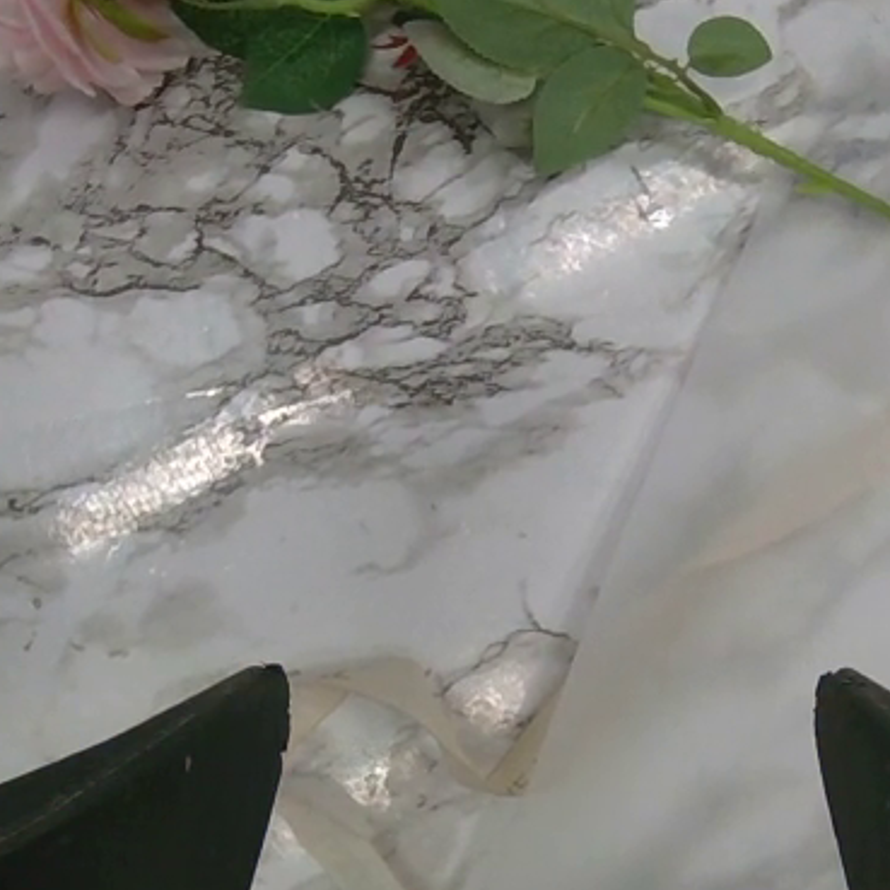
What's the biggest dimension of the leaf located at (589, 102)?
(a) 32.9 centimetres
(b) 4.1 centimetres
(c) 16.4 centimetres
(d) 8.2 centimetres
b
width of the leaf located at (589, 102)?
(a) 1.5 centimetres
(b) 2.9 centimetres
b
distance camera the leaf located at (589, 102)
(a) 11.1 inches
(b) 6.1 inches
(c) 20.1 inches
a
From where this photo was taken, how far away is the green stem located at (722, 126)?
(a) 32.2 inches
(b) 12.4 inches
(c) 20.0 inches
b
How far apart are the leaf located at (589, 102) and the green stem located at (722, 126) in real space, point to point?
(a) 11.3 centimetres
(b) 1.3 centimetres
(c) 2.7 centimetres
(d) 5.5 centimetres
d
